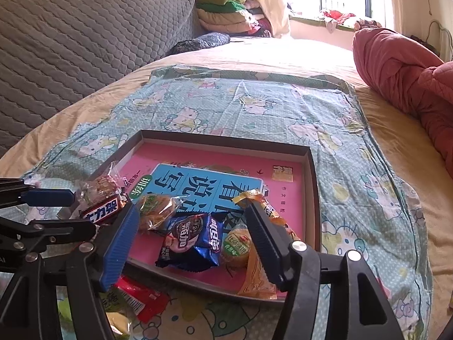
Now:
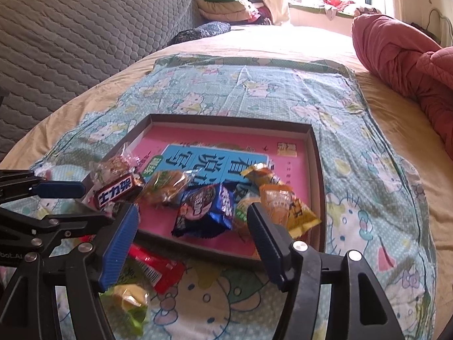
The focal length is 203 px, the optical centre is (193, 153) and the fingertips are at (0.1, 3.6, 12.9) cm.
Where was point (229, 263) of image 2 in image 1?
[215, 297]
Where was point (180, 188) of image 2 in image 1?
[167, 216]
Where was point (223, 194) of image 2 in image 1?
[211, 226]
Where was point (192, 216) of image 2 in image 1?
[177, 248]
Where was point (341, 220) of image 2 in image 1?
[336, 251]
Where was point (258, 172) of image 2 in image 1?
[250, 199]
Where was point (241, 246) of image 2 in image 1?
[228, 280]
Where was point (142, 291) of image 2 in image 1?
[125, 319]
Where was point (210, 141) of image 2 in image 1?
[202, 162]
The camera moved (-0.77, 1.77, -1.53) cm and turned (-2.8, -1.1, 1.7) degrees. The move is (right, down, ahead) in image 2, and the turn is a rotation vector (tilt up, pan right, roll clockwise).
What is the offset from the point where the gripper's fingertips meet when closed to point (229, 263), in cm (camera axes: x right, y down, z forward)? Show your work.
In image 1: (215, 297)
Lens distortion: too large to triangulate
Estimated depth ≈ 17.0 cm
Right of the camera ≈ 3.4 cm
Down from the camera ≈ 10.4 cm
Offset = (right, down, depth) − fingertips = (3.4, 10.4, 17.0) − (0.1, 3.6, 12.9) = (3.3, 6.8, 4.1) cm
Between the fingers? no
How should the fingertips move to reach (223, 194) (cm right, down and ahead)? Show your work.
In image 1: (211, 226)
Lens distortion: too large to triangulate
Estimated depth ≈ 19.8 cm
Right of the camera = (x − centre x) × depth / focal length = (223 − 193) × 19.8 / 203 = 2.9 cm
Down from the camera = (y − centre y) × depth / focal length = (194 − 153) × 19.8 / 203 = 4.0 cm
Offset = (right, down, depth) − fingertips = (2.9, 4.0, 19.8) − (0.1, 3.6, 12.9) = (2.8, 0.4, 6.9) cm
Between the fingers? no
